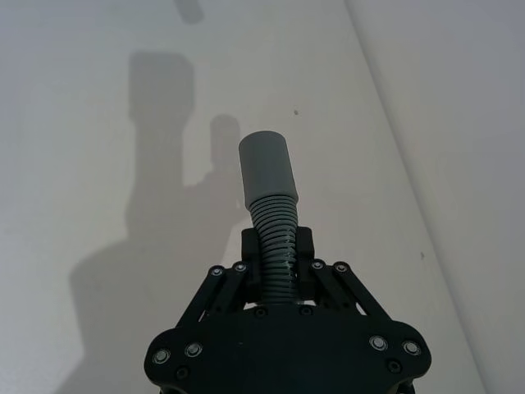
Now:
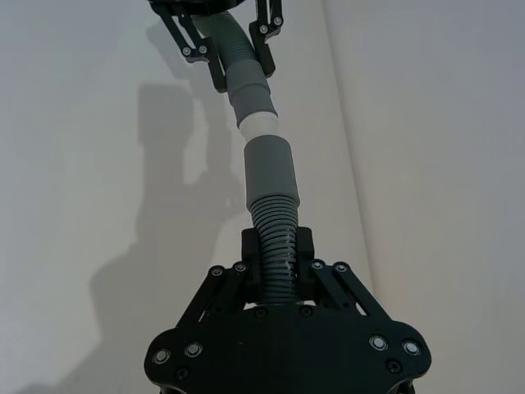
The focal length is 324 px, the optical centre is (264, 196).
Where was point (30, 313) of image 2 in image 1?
[26, 232]
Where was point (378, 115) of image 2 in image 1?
out of view
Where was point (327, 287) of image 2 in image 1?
on the gripper
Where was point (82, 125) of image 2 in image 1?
[13, 13]
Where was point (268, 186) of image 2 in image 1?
moved
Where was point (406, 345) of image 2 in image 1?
on the gripper
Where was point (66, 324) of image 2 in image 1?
[70, 238]
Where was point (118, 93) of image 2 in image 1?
out of view
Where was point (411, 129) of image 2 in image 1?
out of view
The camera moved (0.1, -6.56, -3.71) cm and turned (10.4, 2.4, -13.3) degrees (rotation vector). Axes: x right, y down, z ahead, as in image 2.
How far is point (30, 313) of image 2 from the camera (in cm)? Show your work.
In image 1: (26, 232)
Lens distortion: small
Without the rotation = (26, 232) rotated by (-10.4, -2.4, 13.3) degrees = (-10, 233)
Disparity in y = 233 − 313 = -80 px
Pixels from centre = 233 − 196 = 37 px
Depth = (focal length × move down − pixels from centre × move ahead) / disparity = (324 × (-6.56) − 37 × (-3.71)) / (-80) = (-2125.44 − (-137.27)) / (-80) = -1988.17 / (-80) = 24.9 cm
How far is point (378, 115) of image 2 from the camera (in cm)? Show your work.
In image 1: out of view, so can't triangulate
Estimated depth ≈ 50.0 cm
